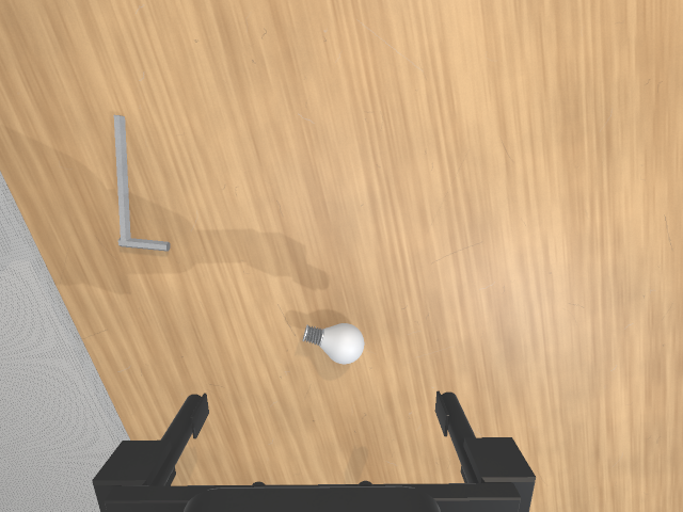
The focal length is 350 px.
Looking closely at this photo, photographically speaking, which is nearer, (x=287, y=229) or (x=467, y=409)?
(x=287, y=229)

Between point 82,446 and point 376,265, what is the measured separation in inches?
52.85

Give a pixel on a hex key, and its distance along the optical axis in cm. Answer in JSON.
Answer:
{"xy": [125, 194], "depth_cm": 21.3}

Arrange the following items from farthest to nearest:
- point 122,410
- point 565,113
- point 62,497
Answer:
point 62,497
point 122,410
point 565,113

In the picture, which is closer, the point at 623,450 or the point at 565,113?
the point at 565,113

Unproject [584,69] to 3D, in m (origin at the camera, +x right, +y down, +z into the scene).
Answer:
(0.143, -0.110, 0.204)

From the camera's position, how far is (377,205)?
22.2cm

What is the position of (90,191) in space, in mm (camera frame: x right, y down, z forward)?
(-157, -40, 216)

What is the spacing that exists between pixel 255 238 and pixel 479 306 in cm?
16.1

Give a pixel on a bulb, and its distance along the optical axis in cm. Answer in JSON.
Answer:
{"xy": [337, 341], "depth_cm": 22.0}

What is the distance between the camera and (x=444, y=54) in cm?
20.1

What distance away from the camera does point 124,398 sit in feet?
0.836

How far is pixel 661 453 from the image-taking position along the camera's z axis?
0.278m

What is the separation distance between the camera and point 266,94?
20.4 cm

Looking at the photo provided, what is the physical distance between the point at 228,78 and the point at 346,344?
0.572 ft

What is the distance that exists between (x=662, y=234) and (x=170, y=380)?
0.356m

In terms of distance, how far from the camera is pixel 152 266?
9.03 inches

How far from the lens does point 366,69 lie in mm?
202

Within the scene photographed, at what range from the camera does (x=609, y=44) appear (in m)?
0.201
